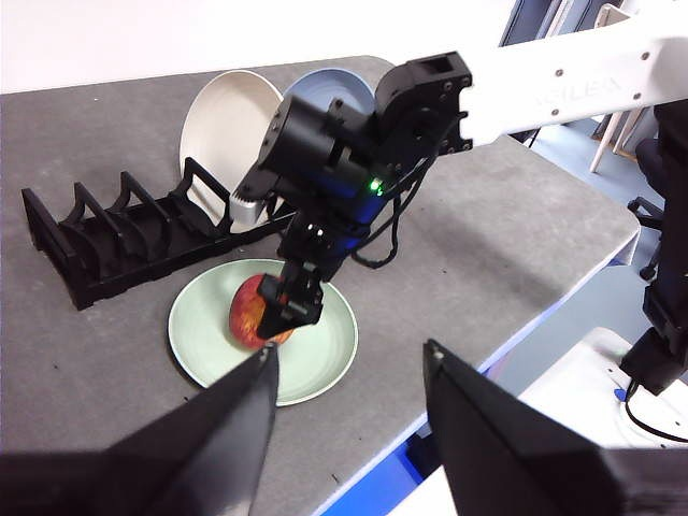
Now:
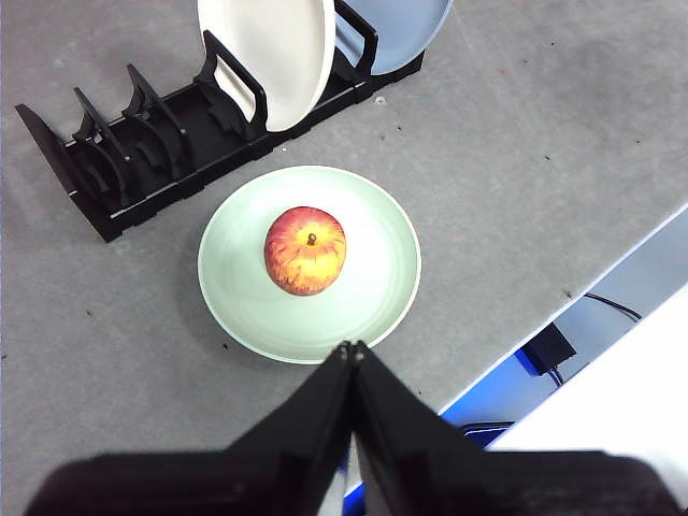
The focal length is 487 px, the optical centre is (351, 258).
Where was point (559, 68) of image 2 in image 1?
[447, 215]
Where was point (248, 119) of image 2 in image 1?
[215, 224]
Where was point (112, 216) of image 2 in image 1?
[89, 286]
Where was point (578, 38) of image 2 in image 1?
[458, 198]
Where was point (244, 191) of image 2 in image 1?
[210, 274]
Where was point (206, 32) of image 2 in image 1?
[188, 158]
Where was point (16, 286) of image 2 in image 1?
out of view
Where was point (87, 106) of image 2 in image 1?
[84, 197]
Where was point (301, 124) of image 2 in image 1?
[255, 231]
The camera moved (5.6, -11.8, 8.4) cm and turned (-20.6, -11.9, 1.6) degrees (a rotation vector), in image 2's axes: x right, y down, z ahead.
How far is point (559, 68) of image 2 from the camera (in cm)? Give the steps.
In image 1: (447, 215)
Lens distortion: small
Corrected for the turn = (447, 215) rotated by (20.6, 11.9, -1.6) degrees = (573, 8)
Shift in y = 8 − 68 = -60 px
Pixels from centre = 8 − 258 = -250 px
Depth = (focal length × move down − pixels from centre × move ahead) / shift = (487 × (-11.8) − (-250) × 8.4) / (-60) = (-5746.6 − (-2100)) / (-60) = -3646.6 / (-60) = 60.8 cm
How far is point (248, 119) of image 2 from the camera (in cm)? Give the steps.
In image 1: (215, 224)
Lens distortion: small
Corrected for the turn = (215, 224) rotated by (20.6, 11.9, -1.6) degrees = (309, 42)
Shift in y = 42 − 119 = -77 px
Pixels from centre = 42 − 258 = -216 px
Depth = (focal length × move down − pixels from centre × move ahead) / shift = (487 × (-11.8) − (-216) × 8.4) / (-77) = (-5746.6 − (-1814.4)) / (-77) = -3932.2 / (-77) = 51.1 cm
